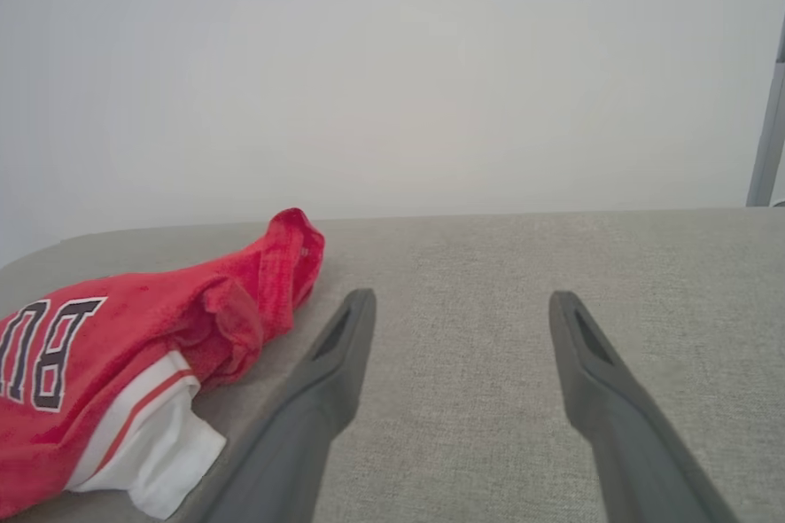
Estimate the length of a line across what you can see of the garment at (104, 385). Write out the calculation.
True span: about 12.9 cm
Opposite edges: (70, 286), (150, 516)
Apparent span = sqrt((150 - 70)^2 + (516 - 286)^2) = 244 px
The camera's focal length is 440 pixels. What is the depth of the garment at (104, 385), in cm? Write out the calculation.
Depth = focal length * true span / apparent span = 440 * 12.9 / 244 = 23.3 cm
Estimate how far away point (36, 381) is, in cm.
21.6
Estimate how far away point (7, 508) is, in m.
0.19
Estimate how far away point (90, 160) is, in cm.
68.8
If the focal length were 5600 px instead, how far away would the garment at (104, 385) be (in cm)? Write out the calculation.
Depth = focal length * true span / apparent span = 5600 * 12.9 / 244 = 296.1 cm
